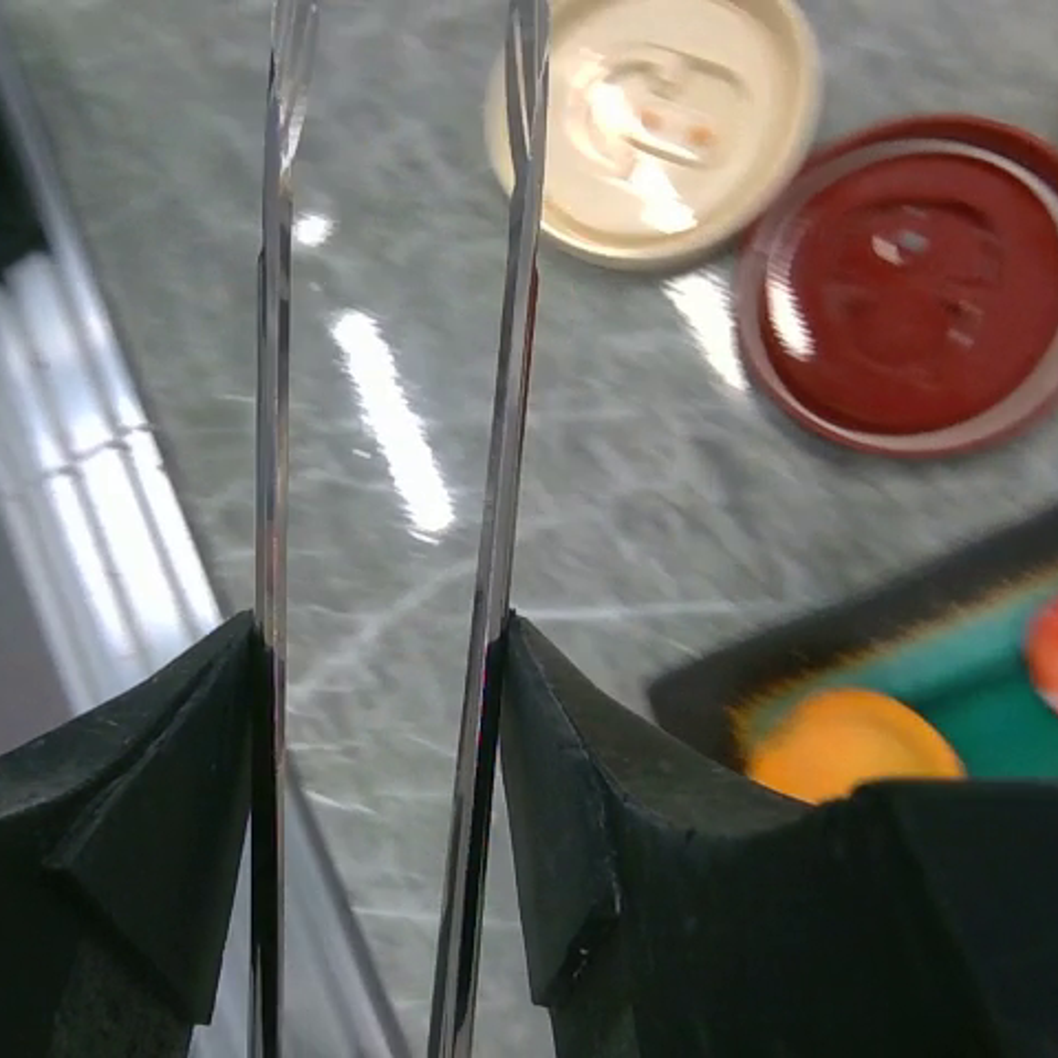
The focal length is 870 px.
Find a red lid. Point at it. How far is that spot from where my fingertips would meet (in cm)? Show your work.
Where the fingertips would meet: at (379, 632), depth: about 14.9 cm
Red lid: at (920, 276), depth: about 30.6 cm
Ahead = object depth - fingertip depth = 30.6 - 14.9 = 15.7 cm
Right of the fingertips: about 18.7 cm
Down from the fingertips: about -10.7 cm
Straight-line distance = sqrt(ahead^2 + right^2 + down^2) = sqrt(15.7^2 + 18.7^2 + (-10.7)^2) = 26.7 cm
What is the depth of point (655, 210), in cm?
33.1
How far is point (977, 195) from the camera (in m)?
0.30
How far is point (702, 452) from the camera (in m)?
0.33
